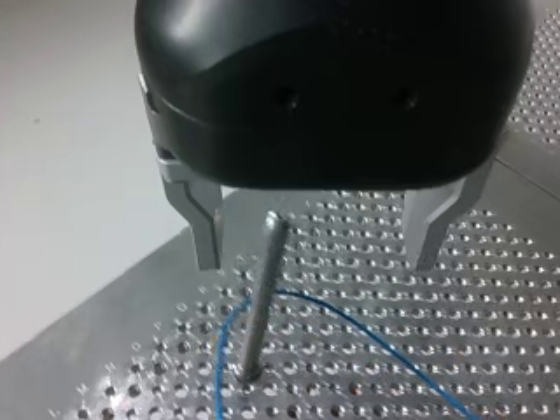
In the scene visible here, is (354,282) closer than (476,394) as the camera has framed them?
No

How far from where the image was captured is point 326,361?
35.8 cm

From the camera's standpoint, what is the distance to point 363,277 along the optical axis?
1.331 ft

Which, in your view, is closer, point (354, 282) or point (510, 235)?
point (354, 282)

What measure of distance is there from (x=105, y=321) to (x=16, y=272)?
0.532ft

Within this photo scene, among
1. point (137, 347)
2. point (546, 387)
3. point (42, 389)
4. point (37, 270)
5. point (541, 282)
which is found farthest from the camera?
point (37, 270)

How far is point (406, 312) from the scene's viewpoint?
1.284 ft

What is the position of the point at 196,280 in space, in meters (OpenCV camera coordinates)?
(-0.060, 0.051, 0.383)

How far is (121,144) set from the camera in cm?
57.1

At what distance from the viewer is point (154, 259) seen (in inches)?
15.29

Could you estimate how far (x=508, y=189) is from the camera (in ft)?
1.605

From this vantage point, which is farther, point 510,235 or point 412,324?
point 510,235

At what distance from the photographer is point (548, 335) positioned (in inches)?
15.81

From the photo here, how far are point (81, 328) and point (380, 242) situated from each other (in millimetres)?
233

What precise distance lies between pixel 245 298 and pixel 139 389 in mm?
95

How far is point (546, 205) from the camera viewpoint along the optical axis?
483 millimetres

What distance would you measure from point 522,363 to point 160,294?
0.859ft

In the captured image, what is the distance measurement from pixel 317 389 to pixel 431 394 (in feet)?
0.253

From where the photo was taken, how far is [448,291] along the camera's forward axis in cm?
40.8

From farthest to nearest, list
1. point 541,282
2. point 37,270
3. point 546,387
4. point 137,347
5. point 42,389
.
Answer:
point 37,270, point 541,282, point 546,387, point 137,347, point 42,389

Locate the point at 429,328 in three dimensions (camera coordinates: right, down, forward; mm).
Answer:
(109, 86, 386)

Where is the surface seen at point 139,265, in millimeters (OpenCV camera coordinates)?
(-102, 40, 384)

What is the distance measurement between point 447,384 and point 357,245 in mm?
122
